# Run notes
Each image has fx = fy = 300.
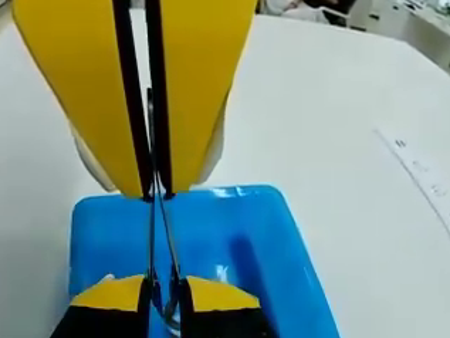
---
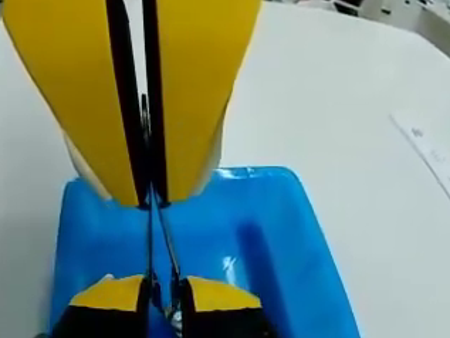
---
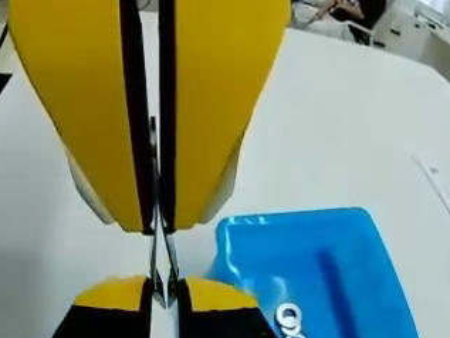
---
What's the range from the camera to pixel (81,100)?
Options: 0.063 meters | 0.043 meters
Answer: 0.043 meters
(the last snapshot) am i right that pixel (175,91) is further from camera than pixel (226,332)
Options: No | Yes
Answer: No
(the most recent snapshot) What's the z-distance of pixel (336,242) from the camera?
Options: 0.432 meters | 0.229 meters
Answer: 0.229 meters
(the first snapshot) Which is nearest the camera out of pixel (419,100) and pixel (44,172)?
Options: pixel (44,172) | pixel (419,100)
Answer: pixel (44,172)
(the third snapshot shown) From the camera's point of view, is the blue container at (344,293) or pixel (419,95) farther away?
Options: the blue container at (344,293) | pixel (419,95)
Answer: pixel (419,95)
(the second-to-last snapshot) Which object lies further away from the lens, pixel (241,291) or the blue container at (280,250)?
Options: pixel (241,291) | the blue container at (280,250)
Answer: the blue container at (280,250)
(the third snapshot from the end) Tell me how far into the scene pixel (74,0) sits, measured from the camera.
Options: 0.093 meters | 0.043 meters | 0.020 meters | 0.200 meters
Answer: 0.043 meters
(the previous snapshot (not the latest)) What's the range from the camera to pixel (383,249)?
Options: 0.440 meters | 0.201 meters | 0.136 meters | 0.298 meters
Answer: 0.201 meters
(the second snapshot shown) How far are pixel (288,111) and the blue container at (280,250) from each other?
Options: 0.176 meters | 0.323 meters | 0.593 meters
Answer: 0.176 meters
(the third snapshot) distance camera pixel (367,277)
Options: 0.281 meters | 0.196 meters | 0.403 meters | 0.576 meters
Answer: 0.196 meters
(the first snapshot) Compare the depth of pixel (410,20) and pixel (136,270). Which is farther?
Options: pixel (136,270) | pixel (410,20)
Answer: pixel (410,20)
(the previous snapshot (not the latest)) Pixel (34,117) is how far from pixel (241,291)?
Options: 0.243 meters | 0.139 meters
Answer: 0.243 meters
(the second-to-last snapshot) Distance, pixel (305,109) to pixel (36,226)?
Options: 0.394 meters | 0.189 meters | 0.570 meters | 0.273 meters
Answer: 0.273 meters
